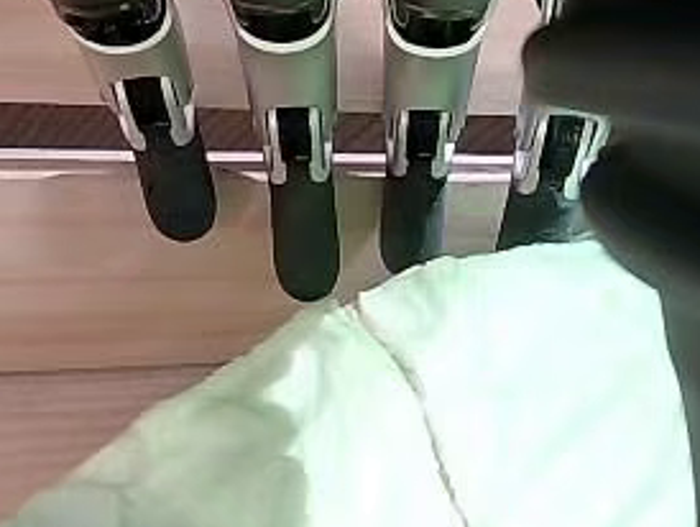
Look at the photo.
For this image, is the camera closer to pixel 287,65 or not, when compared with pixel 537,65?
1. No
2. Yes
1. No
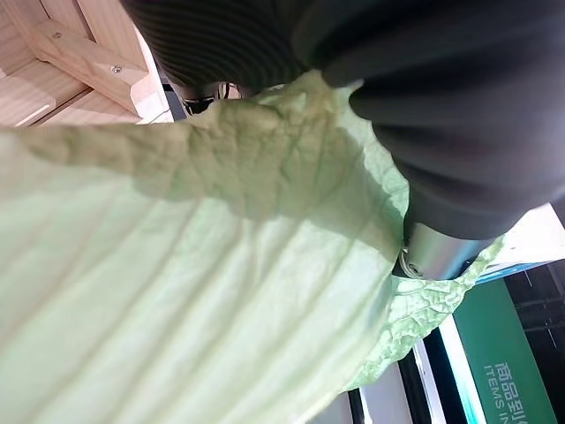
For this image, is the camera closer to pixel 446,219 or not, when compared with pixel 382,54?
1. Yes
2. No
2. No
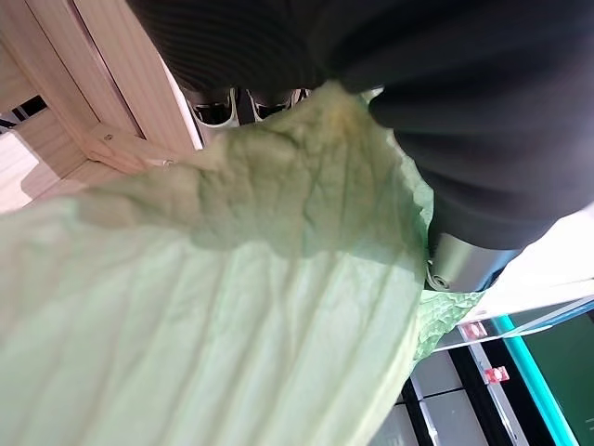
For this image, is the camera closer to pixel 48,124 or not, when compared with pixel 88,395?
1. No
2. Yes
1. No
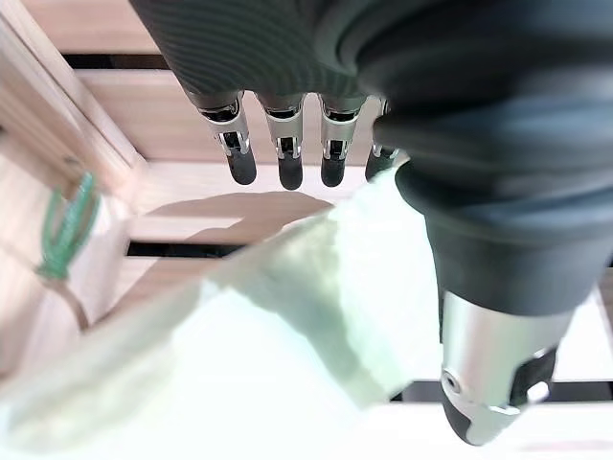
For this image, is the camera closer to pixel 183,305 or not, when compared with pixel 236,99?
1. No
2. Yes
1. No
